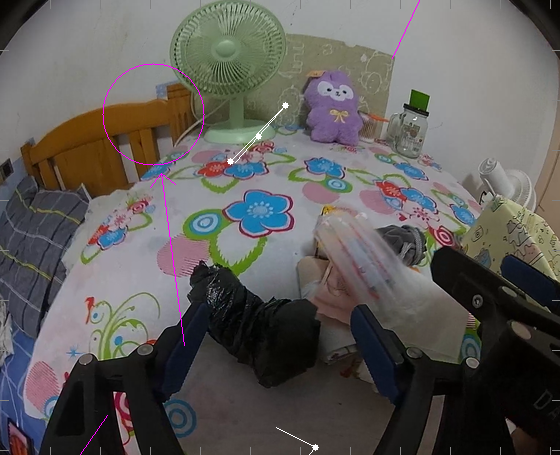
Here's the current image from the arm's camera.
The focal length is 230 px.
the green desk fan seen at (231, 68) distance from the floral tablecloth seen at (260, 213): 11.4in
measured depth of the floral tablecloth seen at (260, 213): 10.7in
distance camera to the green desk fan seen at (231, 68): 13.1in
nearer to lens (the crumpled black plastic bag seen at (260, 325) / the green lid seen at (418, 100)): the crumpled black plastic bag
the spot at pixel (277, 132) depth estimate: 21.8in
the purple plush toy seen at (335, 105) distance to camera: 18.6in
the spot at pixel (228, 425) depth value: 3.9in
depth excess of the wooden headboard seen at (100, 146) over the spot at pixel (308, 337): 17.8in
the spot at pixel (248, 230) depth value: 9.7in
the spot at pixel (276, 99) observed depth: 22.6in
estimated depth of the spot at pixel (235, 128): 19.6in
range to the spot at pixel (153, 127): 22.3in
